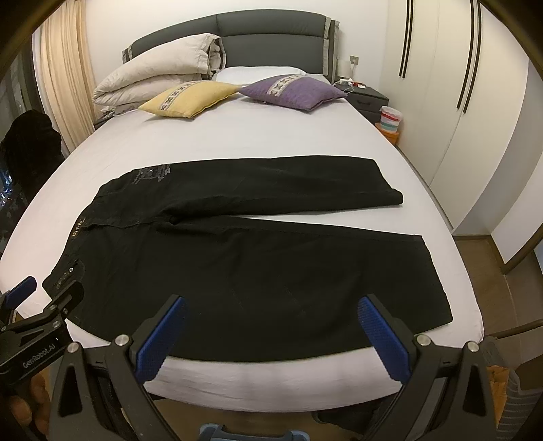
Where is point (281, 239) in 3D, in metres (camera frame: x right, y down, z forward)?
(0.017, 0.008, 0.324)

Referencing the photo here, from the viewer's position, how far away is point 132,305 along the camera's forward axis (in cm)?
25.3

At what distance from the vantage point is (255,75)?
1.299 metres

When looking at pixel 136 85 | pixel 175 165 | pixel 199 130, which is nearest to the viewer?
pixel 175 165

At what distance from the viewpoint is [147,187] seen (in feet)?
1.470

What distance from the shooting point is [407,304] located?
9.41 inches

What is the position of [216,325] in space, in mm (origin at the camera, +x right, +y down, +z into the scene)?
(-70, 116, 240)

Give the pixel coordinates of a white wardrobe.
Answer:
(475, 102)

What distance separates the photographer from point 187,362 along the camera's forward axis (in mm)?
210

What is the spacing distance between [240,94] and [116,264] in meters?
1.184

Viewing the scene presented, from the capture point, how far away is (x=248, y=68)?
141.3cm

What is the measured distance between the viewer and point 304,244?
315 mm

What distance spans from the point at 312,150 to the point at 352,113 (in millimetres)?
508

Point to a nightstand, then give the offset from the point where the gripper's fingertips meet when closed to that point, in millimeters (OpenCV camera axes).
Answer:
(367, 97), offset (926, -1359, 1411)

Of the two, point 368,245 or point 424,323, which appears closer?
point 424,323

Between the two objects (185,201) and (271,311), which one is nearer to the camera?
(271,311)

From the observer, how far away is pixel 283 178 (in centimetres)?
41.9

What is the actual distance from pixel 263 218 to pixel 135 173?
41.7 centimetres

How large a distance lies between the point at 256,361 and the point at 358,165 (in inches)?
17.92
